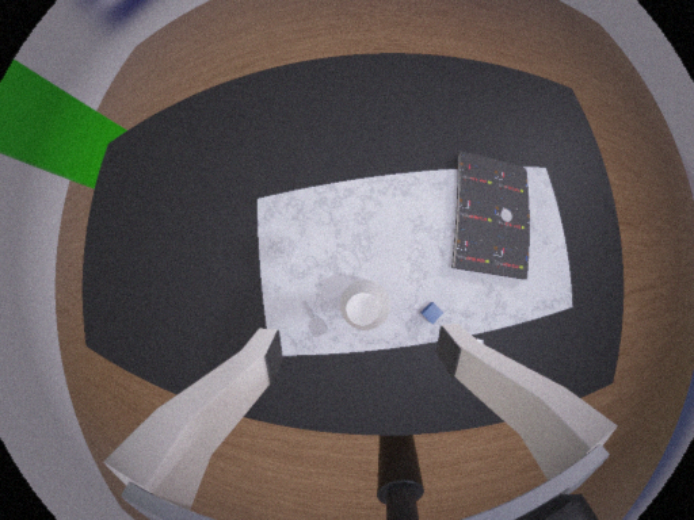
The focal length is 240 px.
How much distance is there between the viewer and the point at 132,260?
1.439 feet

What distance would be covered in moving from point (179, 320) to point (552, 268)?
0.72 metres

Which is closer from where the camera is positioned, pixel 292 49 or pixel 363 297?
pixel 363 297

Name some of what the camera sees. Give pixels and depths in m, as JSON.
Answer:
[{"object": "bottle", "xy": [365, 305], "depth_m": 0.219}, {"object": "book", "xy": [484, 220], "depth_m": 0.330}, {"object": "coin", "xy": [506, 215], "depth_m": 0.323}, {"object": "key", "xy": [315, 322], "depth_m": 0.361}, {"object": "block", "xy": [431, 313], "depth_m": 0.325}]

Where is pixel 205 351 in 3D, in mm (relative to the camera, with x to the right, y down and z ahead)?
(-272, 176, 387)

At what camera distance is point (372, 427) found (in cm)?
33.6

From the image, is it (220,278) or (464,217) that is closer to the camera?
(464,217)

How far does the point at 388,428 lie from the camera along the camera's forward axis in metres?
0.33

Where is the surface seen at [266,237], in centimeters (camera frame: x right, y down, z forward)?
(-13.5, -3.7, 39.0)

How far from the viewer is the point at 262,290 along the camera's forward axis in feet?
1.25

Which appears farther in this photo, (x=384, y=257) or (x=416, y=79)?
(x=416, y=79)

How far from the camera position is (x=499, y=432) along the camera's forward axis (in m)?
0.90

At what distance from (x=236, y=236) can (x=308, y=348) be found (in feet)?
0.76

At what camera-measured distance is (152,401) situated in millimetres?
1181

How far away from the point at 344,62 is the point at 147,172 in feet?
1.87

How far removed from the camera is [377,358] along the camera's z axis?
13.71 inches

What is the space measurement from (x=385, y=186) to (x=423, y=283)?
0.16 m

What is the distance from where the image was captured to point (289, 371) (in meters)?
0.36
